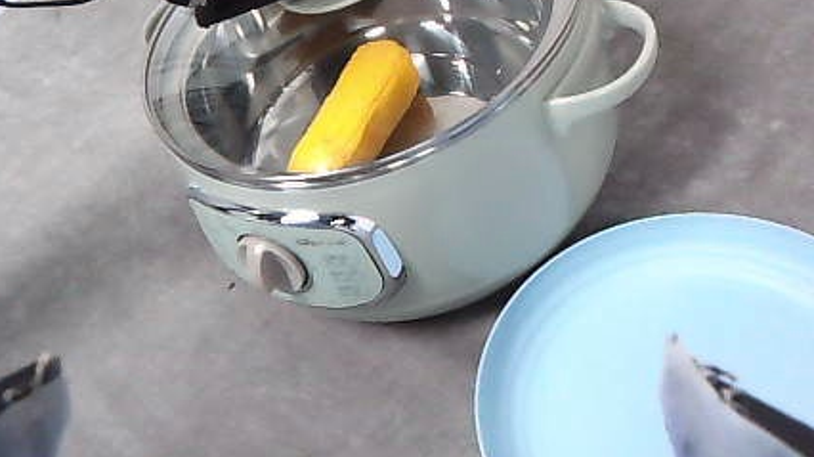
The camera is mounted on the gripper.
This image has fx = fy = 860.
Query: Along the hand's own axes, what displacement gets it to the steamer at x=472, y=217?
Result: Right: 4.8 cm; down: 7.7 cm; forward: 26.5 cm.
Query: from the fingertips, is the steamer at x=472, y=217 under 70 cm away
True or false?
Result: True.
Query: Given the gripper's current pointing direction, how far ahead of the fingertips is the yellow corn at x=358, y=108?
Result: 35.9 cm.
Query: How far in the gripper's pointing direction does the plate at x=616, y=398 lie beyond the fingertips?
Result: 23.9 cm.
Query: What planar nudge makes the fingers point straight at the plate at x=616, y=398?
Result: Right: 11.8 cm; down: 16.1 cm.
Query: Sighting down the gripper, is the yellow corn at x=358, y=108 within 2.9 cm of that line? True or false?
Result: False.
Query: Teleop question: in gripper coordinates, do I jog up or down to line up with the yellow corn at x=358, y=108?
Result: Down.
